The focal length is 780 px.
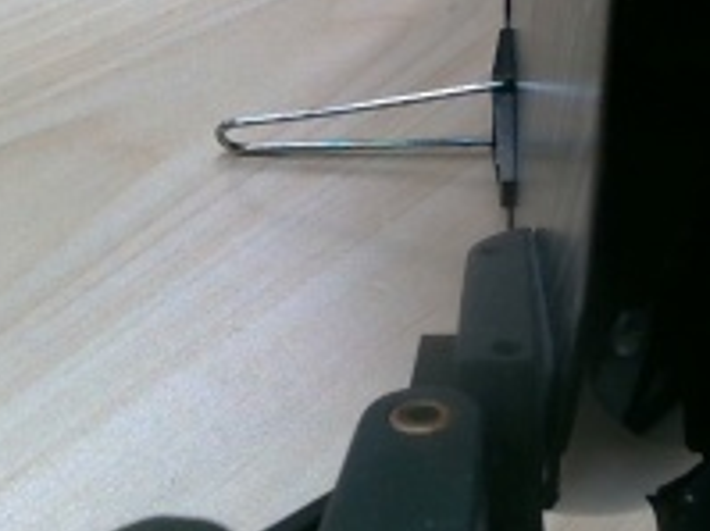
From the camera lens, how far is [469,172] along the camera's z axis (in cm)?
20.8

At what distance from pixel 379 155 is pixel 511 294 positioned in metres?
0.12

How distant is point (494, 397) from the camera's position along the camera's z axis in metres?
0.08

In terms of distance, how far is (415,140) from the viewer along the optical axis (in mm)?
209

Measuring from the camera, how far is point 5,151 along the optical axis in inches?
8.00

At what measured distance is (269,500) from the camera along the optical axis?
0.17 m

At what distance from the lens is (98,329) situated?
18.7cm

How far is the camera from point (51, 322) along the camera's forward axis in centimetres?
18.7

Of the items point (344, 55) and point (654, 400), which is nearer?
point (654, 400)

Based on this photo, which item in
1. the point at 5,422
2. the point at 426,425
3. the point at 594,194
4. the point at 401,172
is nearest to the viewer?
the point at 594,194

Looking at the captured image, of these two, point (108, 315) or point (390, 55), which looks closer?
point (108, 315)

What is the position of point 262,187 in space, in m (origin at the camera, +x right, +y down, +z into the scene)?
(-0.022, -0.020, 0.203)

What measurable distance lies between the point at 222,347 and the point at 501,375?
0.389ft

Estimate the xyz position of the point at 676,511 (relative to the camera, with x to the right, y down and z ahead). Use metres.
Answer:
(0.032, 0.025, 0.074)

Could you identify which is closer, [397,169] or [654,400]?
[654,400]

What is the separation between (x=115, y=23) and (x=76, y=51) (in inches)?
0.51

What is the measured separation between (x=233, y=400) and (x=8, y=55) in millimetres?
108

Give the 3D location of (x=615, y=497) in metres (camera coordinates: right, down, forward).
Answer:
(0.025, 0.023, 0.073)

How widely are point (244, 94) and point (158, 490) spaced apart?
0.10 metres

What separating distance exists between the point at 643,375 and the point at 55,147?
17.8cm

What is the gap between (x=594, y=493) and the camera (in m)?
0.07

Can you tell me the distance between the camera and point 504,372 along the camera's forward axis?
3.00 inches

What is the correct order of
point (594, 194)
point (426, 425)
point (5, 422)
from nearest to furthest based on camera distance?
point (594, 194), point (426, 425), point (5, 422)
